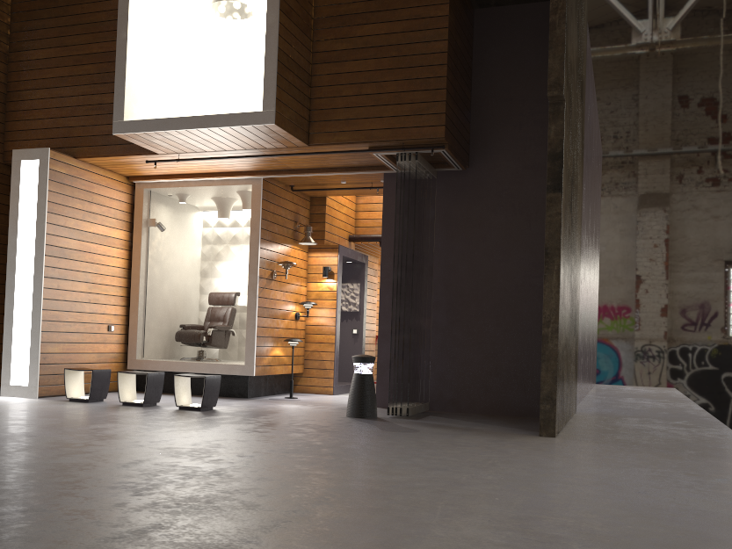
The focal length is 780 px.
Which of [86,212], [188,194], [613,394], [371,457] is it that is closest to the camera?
[371,457]

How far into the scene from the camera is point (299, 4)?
28.8ft

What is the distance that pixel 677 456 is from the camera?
6.31 m

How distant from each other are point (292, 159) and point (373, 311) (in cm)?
609

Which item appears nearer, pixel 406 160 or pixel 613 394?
pixel 406 160

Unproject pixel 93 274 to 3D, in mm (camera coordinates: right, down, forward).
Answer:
(-3654, 1, 10384)

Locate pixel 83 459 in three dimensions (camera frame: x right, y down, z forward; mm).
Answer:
(-1846, 1209, 4982)

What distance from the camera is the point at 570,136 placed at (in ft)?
27.4

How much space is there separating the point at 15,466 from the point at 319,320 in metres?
7.52

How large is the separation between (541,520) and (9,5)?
33.1 feet

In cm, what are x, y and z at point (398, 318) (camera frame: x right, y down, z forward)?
(37, 50, 883)

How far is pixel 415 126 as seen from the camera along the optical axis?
8670mm

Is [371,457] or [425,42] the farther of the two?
[425,42]

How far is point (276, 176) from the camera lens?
10406 mm

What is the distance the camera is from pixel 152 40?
9303mm

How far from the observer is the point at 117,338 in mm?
10858

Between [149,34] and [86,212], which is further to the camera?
[86,212]

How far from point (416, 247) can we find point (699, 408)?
6163 mm

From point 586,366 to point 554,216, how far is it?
7323mm

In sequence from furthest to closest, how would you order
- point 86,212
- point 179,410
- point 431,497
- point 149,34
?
point 86,212
point 149,34
point 179,410
point 431,497

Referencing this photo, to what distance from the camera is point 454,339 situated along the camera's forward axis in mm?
9715

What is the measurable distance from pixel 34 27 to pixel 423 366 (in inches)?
268

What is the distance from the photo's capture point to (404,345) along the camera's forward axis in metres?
8.73
